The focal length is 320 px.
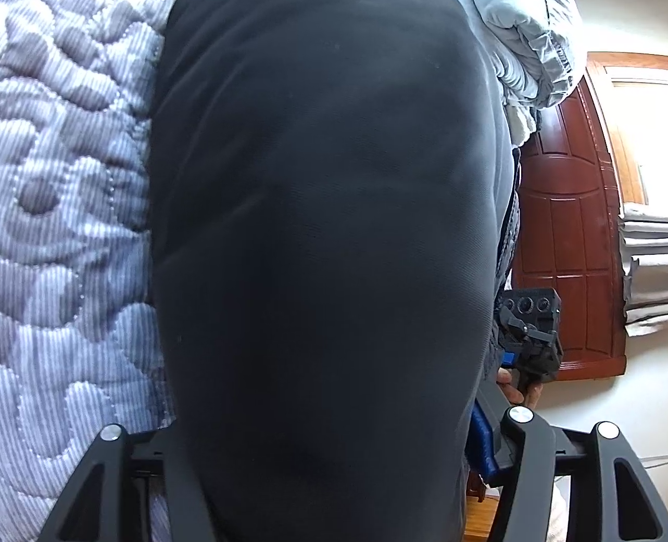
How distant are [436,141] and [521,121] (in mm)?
1056

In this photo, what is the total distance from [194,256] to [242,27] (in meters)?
0.06

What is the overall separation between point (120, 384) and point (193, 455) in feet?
0.14

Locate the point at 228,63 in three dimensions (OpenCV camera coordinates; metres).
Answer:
(-0.027, -0.051, 0.063)

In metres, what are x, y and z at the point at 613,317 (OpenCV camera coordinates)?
(1.293, 0.224, 1.028)

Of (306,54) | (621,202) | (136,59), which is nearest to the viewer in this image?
(306,54)

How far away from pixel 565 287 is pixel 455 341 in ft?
4.74

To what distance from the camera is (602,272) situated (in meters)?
1.04

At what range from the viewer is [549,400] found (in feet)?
4.10

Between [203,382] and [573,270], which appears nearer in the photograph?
[203,382]

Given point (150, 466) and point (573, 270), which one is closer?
point (150, 466)

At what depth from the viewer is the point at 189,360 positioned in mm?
65

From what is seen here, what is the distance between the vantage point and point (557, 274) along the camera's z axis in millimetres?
1124

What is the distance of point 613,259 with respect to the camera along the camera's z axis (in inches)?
39.78

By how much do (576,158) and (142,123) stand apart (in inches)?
61.21

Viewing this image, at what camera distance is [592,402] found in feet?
3.73

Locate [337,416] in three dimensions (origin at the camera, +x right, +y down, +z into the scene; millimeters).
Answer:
(0, 29, 58)

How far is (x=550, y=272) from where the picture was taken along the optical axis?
1134 mm

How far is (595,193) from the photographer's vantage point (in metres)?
1.02

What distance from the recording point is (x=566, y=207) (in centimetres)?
108.1

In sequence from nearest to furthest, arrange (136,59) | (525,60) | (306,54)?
(306,54) → (136,59) → (525,60)

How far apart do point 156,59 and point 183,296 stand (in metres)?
0.11

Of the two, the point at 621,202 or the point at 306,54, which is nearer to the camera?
the point at 306,54
